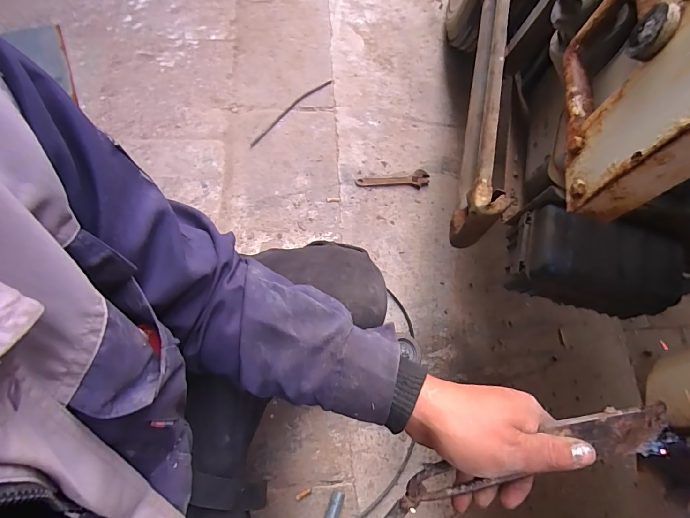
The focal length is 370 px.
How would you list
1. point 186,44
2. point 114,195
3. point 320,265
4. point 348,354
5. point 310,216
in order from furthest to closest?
1. point 186,44
2. point 310,216
3. point 320,265
4. point 348,354
5. point 114,195

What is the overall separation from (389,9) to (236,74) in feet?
2.306

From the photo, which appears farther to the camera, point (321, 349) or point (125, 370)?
point (321, 349)

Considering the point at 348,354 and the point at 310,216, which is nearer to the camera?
the point at 348,354

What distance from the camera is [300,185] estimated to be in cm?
105.4

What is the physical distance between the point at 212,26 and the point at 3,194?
1400mm

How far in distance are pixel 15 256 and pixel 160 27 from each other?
57.37 inches

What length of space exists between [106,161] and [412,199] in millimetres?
963

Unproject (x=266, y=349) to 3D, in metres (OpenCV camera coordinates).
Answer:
(-0.069, 0.080, 0.324)

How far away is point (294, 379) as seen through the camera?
0.322 m

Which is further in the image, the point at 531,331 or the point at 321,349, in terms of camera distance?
the point at 531,331

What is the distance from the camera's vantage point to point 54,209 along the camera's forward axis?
192mm

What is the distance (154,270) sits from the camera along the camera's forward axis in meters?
0.271

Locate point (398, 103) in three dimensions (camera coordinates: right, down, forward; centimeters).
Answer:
(18.3, -53.5, 127.1)

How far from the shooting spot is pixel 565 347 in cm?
105.9

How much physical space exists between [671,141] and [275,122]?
1.027 m

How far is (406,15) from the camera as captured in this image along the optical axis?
1.481 metres

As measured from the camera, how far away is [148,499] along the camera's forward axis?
26.3 cm

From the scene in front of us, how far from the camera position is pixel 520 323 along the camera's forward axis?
107.7cm

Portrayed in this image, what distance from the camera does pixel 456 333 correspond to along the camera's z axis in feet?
3.212

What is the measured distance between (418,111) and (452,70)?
25.8 cm

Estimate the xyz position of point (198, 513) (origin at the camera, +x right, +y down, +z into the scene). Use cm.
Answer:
(-16.1, 27.9, 40.6)

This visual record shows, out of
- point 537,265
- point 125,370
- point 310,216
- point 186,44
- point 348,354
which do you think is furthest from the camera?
point 186,44
